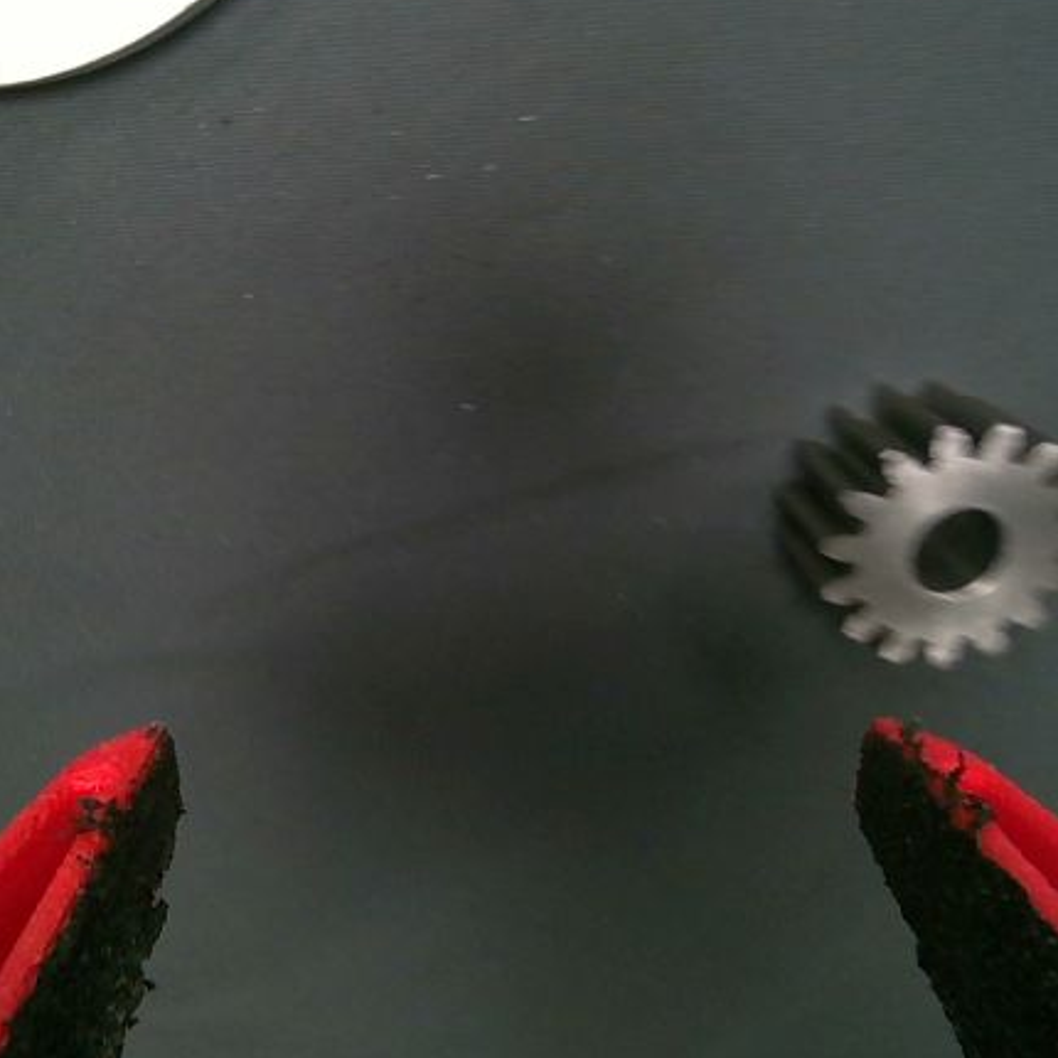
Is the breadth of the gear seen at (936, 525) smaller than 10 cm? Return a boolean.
true
